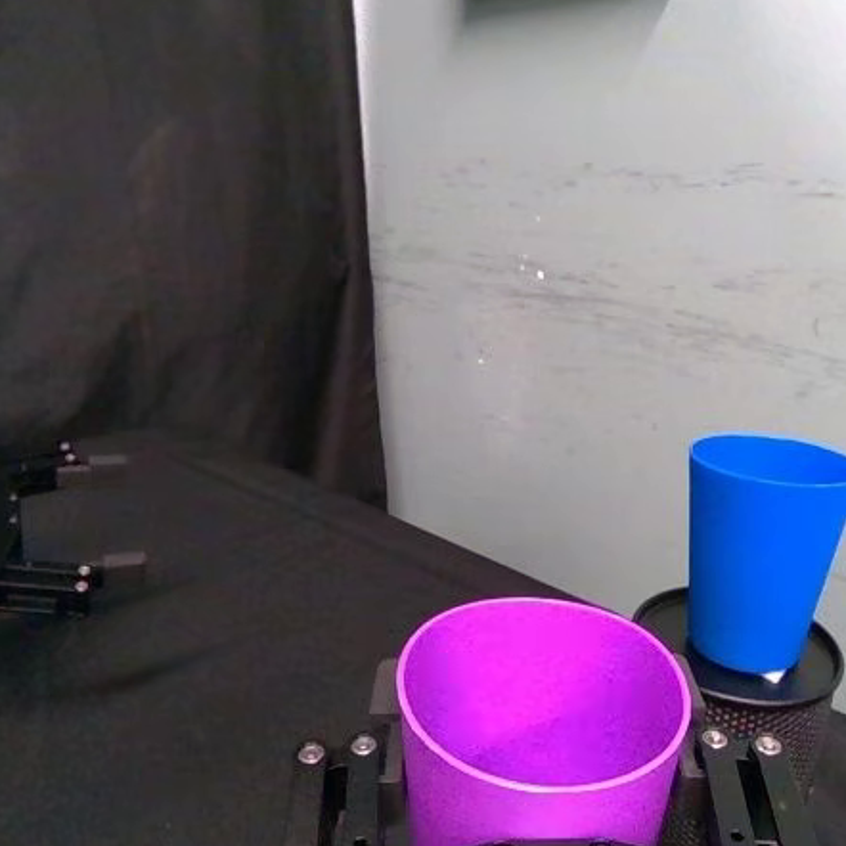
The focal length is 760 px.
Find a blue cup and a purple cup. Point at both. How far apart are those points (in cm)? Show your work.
Blue cup: at (770, 496), depth ≈ 26.1 cm
Purple cup: at (544, 707), depth ≈ 16.0 cm
Offset across the image ≈ 9.5 cm
Depth offset = 26.1 − 16.0 = 10.1 cm
Distance = √(offset across the image² + depth offset²) = √(9.5² + 10.1²) = 13.9 cm
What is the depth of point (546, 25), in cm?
75.8
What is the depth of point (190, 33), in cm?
77.3
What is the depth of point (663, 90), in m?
0.688
